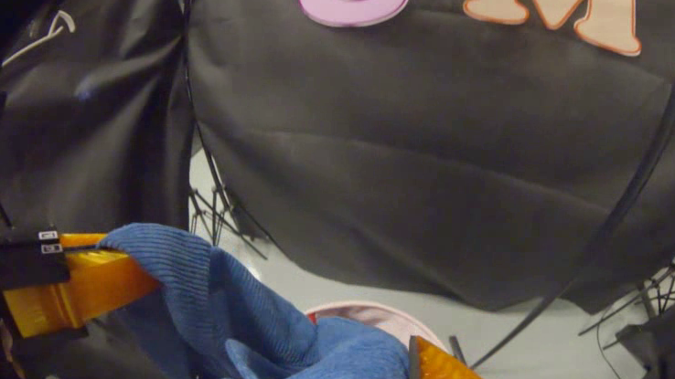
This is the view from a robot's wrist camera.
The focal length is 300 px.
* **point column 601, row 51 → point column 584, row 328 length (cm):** 102.0
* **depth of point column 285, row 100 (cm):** 62.6
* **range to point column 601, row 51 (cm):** 28.1
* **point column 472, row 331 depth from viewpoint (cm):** 74.2
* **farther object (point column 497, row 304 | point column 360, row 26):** point column 497, row 304
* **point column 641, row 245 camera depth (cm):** 40.5
